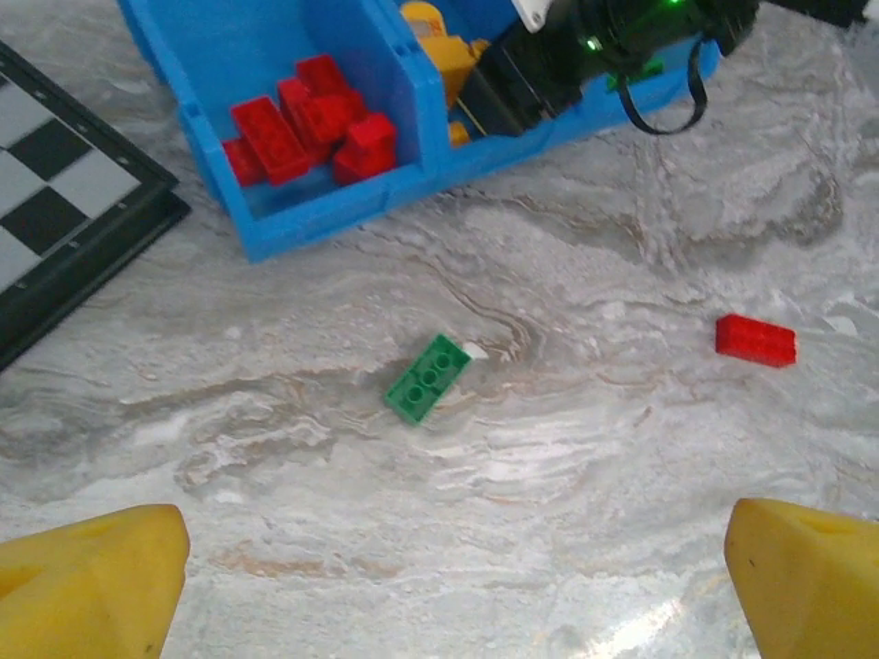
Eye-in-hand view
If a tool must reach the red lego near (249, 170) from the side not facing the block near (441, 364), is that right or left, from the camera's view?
left
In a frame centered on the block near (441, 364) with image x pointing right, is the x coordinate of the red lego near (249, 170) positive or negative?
negative
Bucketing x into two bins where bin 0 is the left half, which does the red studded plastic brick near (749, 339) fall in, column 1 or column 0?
column 1
